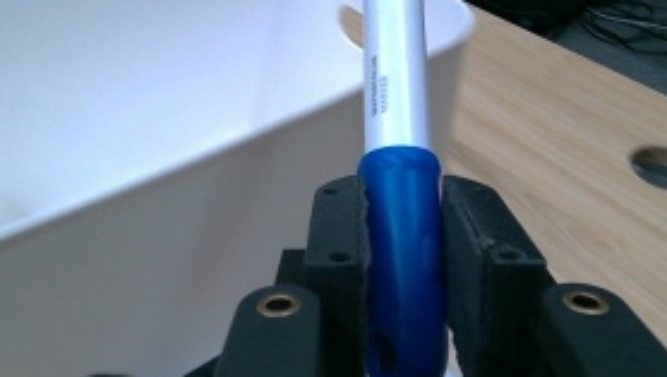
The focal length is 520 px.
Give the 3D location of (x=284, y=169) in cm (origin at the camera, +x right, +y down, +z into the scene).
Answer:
(-1.8, -0.7, 19.8)

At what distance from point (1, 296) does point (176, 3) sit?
0.212 meters

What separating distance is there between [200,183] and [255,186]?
0.075 ft

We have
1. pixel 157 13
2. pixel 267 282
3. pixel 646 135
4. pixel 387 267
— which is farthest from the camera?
pixel 646 135

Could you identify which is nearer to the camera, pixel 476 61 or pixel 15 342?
pixel 15 342

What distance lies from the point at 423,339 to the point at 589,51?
182.2cm

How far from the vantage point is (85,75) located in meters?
0.314

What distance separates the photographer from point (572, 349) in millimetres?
59

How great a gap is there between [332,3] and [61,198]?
0.708 ft

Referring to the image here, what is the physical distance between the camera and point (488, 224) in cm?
8.1

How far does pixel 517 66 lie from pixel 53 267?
416 millimetres

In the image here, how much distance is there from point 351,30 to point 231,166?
0.606 feet

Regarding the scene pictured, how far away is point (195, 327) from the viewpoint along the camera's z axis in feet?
0.761

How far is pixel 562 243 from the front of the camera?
0.322 m

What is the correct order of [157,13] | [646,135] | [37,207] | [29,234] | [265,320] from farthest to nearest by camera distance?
[646,135], [37,207], [157,13], [29,234], [265,320]

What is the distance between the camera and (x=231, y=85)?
14.67 inches

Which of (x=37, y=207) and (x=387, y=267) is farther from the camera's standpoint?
(x=37, y=207)

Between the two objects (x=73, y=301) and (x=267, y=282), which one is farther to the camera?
(x=267, y=282)

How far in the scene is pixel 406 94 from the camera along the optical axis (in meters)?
0.108

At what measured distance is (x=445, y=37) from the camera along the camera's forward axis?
0.838 feet

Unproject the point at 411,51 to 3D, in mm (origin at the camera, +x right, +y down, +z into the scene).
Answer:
(17, -30, 115)

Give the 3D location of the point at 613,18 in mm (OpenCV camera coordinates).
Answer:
(977, -595, 1758)

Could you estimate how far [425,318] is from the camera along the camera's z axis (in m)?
0.088
